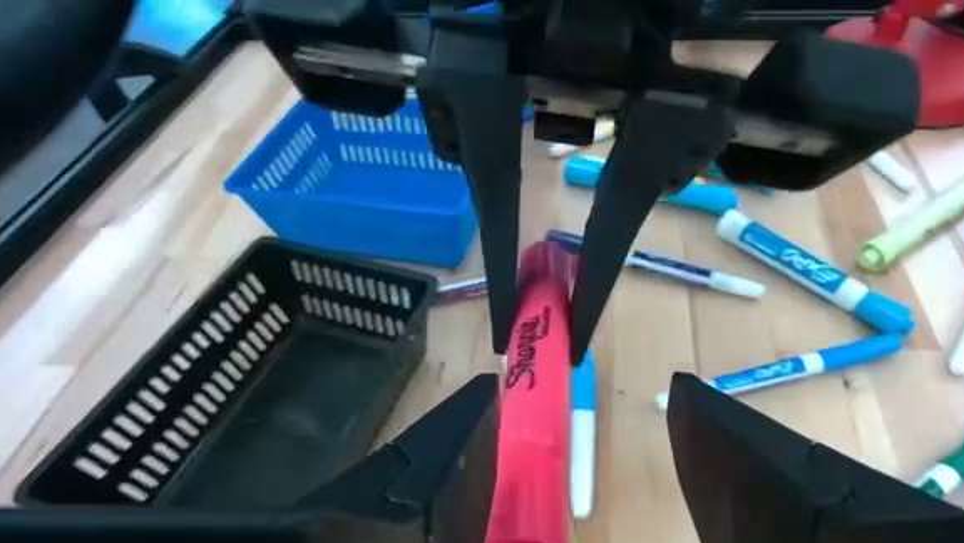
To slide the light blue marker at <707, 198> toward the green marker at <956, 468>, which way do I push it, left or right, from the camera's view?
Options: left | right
right
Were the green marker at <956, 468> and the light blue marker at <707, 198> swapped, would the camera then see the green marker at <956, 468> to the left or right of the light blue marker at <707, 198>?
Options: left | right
left
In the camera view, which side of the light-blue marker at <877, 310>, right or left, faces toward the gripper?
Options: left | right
left
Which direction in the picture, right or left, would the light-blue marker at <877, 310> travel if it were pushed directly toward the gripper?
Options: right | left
left
